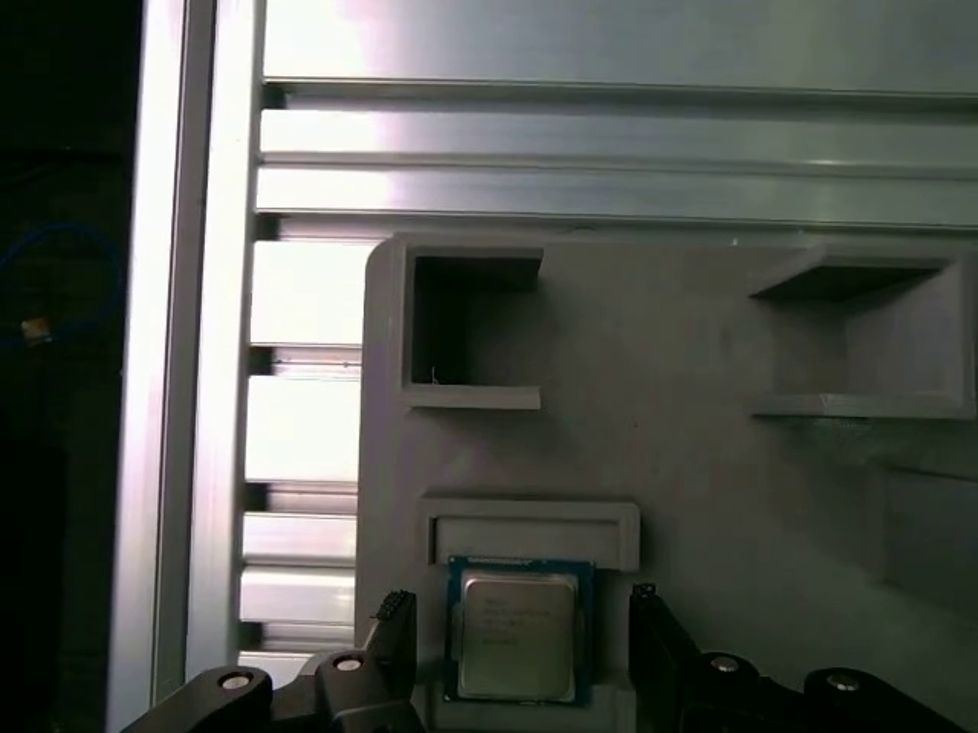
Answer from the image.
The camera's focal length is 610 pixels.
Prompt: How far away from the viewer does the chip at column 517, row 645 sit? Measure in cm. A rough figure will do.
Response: Roughly 15 cm.

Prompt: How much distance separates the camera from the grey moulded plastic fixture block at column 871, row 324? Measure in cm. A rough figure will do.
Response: Around 15 cm.

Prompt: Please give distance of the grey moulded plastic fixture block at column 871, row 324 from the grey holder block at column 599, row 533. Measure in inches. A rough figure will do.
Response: I'd say 3 in.

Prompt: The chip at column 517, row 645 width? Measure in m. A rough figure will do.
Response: I'd put it at 0.04 m.

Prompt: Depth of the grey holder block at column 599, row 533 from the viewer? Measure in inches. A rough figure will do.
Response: Its depth is about 6 in.

